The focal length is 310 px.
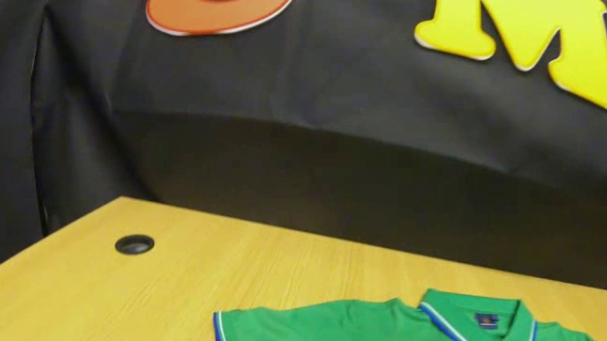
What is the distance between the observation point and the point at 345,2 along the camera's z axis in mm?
353

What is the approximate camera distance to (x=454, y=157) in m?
0.37

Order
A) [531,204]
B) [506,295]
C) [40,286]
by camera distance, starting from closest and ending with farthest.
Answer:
[40,286] → [506,295] → [531,204]

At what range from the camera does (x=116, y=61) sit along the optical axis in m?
0.42

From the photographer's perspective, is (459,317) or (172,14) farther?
(172,14)

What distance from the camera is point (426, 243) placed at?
1.342 feet

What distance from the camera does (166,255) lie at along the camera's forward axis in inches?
13.05

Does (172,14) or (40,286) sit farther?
(172,14)

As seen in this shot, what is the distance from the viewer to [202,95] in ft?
1.33

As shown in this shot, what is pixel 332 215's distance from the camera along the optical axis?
0.42m

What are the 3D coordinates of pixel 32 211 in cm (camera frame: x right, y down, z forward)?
(-58.2, 6.2, 45.0)

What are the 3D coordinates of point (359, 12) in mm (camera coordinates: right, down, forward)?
(76, -247, 353)

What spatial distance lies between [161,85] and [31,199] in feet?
1.35

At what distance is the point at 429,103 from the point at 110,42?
520mm

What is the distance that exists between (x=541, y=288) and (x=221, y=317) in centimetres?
46.4

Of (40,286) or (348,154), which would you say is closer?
(40,286)

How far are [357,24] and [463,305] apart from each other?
0.41 meters

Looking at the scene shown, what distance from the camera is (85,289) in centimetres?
23.7

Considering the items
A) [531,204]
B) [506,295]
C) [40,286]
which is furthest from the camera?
[531,204]

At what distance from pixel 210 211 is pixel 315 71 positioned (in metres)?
0.28

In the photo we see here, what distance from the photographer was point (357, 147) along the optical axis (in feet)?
1.28

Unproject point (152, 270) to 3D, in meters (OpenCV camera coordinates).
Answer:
(-0.175, 0.124, 0.297)

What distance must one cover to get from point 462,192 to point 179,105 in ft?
1.40
